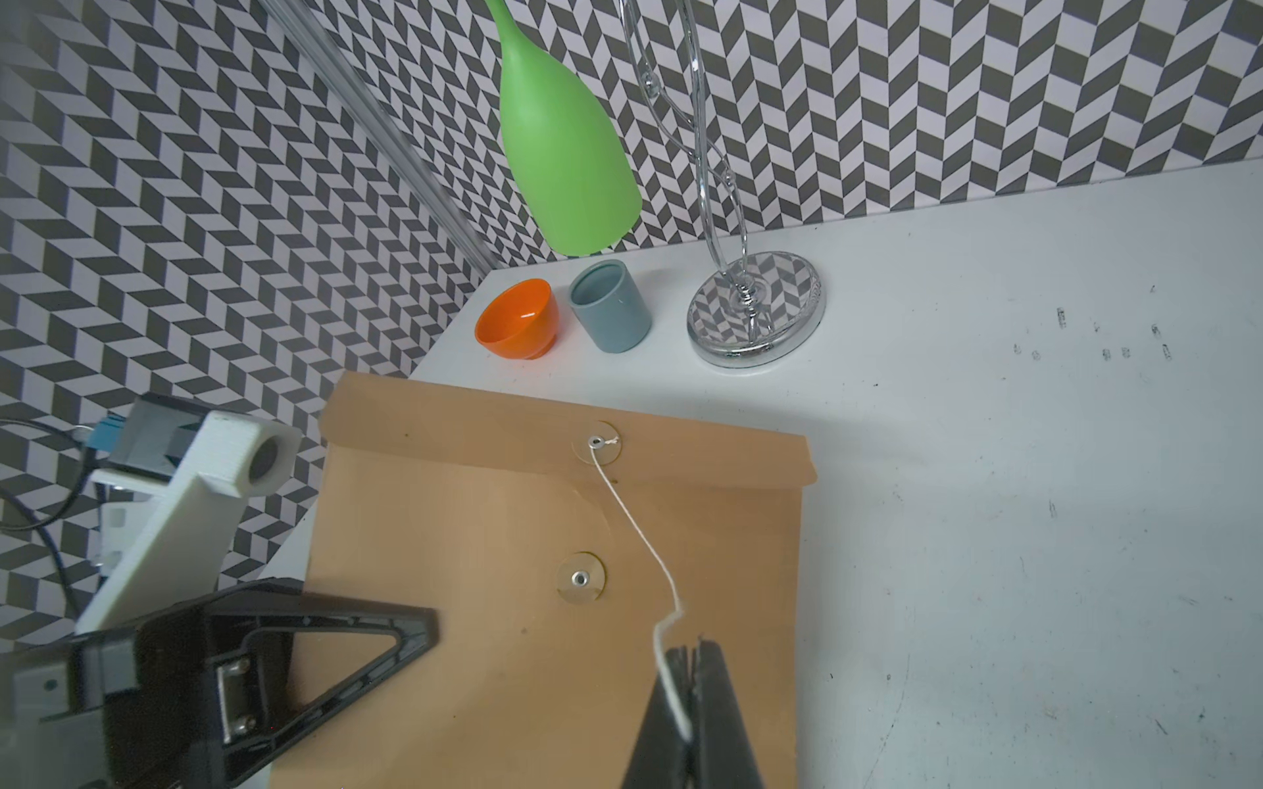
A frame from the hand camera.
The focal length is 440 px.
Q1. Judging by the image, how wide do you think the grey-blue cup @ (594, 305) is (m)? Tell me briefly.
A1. The real-world width of the grey-blue cup @ (594, 305) is close to 0.071 metres.

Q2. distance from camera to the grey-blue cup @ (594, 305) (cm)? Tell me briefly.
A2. From where the picture was taken, the grey-blue cup @ (594, 305) is about 46.6 centimetres away.

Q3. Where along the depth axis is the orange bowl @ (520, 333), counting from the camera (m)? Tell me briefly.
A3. The depth of the orange bowl @ (520, 333) is 0.532 metres.

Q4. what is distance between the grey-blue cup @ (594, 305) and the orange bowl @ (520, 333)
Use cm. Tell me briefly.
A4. The straight-line distance between the grey-blue cup @ (594, 305) and the orange bowl @ (520, 333) is 12.0 centimetres.

